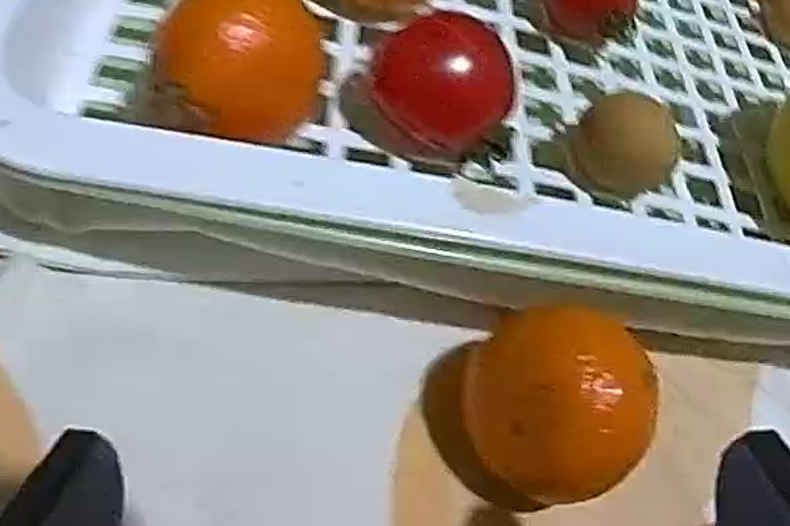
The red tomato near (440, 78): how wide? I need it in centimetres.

3.1

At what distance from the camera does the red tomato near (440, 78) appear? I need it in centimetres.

18.2

